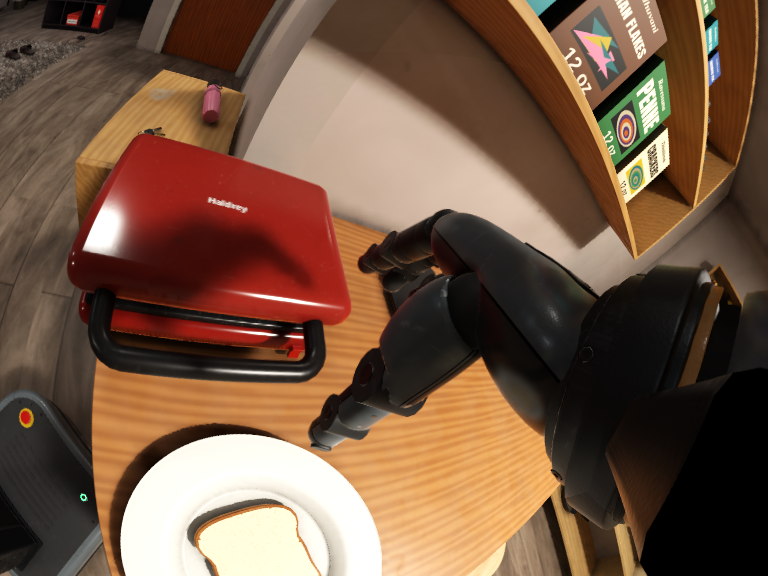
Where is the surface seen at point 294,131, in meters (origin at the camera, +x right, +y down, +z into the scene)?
(-0.148, -0.259, 0.436)

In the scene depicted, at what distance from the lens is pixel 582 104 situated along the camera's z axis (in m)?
0.28

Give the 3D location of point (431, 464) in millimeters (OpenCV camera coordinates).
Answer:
(72, 266, 396)

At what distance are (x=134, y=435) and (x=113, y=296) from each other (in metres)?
0.14

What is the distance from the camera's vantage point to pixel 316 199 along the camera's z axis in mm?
390

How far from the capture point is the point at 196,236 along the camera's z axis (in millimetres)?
239

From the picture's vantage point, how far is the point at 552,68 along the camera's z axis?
245 mm

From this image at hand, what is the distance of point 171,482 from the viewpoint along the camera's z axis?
181 mm

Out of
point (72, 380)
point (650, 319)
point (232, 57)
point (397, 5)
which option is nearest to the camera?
point (650, 319)

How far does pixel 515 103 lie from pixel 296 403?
0.64 metres

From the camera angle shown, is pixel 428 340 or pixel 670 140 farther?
pixel 670 140

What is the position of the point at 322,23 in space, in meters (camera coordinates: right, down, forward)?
(-0.085, -0.366, 0.296)

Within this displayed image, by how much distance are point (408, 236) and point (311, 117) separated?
39.1 centimetres

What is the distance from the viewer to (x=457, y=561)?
0.30 meters

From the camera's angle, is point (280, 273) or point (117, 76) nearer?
point (280, 273)

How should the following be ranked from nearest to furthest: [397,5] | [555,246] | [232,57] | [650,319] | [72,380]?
[650,319] → [397,5] → [72,380] → [555,246] → [232,57]

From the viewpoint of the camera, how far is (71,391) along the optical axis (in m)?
0.54

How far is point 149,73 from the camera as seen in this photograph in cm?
154.6

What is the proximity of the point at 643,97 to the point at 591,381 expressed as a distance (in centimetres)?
58.1

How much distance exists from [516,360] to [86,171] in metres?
0.70

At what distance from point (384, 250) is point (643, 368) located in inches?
5.82

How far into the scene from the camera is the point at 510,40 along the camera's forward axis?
26.9 centimetres

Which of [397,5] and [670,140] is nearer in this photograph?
[397,5]
